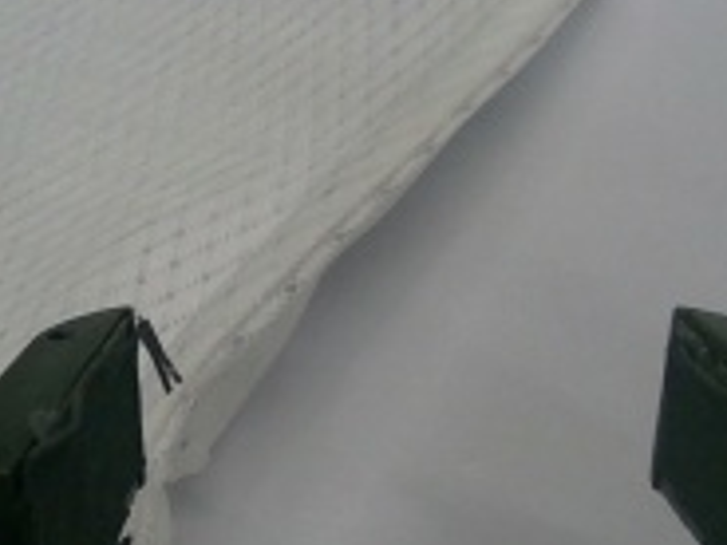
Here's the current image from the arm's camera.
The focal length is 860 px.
Tell me how far into the scene pixel <274, 223> sits, measured from the camera. Report lengths in mm. Answer in JSON. -> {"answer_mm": 186}
What is the depth value of pixel <41, 317>, in mm? Answer in JSON. -> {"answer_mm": 177}
Now determine: pixel <503, 495> or pixel <179, 250>, which is farther from the camera? Answer in JSON. -> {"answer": "pixel <179, 250>"}
quick check: pixel <495, 5> or pixel <246, 234> closer to cam? Answer in JSON. -> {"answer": "pixel <246, 234>"}
Tell me the distance from the viewpoint to pixel <523, 448>. Report lengths in mm. Answer in JSON. -> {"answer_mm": 162}
